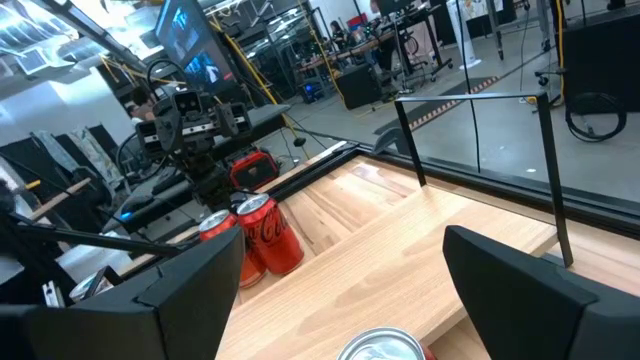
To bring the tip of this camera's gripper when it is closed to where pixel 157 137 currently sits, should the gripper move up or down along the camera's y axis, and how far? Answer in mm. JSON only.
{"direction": "up", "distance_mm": 94}

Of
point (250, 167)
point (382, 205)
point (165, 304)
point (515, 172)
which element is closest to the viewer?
point (165, 304)

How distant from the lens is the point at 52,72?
3869 millimetres

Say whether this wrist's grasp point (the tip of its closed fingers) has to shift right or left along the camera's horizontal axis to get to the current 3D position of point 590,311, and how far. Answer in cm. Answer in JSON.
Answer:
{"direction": "right", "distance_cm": 3.7}

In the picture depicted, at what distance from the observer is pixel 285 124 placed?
1218 mm

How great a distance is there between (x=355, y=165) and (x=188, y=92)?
40.5cm

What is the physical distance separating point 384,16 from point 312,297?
431.5cm

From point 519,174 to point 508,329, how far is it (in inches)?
82.93

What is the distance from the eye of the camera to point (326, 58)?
14.207 ft

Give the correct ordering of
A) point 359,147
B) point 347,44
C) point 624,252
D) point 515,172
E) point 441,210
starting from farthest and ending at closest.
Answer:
point 347,44, point 515,172, point 359,147, point 441,210, point 624,252

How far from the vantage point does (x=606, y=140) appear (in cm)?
177.7

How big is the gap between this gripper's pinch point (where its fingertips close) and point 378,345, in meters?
0.12

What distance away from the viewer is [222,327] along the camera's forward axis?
0.09 metres

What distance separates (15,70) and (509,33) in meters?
5.91

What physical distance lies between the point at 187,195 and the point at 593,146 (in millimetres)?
2105

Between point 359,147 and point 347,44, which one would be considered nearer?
point 359,147

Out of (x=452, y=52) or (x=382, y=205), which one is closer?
(x=382, y=205)

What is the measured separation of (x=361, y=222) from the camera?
0.56 m

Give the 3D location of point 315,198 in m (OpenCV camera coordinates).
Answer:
(-0.004, 0.036, 0.729)

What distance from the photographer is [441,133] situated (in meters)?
2.86

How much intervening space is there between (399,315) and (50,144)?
477.0 centimetres

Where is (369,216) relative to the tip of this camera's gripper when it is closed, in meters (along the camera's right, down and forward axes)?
(0.079, 0.040, 0.451)

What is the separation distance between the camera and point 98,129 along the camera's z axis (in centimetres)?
417.5

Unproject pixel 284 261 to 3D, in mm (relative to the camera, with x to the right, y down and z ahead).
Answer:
(-51, 123, 505)

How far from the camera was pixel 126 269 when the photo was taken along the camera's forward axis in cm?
79.8

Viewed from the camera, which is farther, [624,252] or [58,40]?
[58,40]

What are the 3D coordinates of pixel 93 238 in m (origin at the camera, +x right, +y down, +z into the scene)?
(-0.467, 0.117, 0.673)
